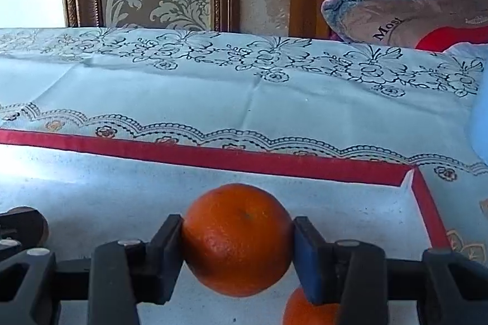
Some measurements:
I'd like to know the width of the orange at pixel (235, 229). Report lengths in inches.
about 1.3 in
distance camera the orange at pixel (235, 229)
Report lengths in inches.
about 4.7 in
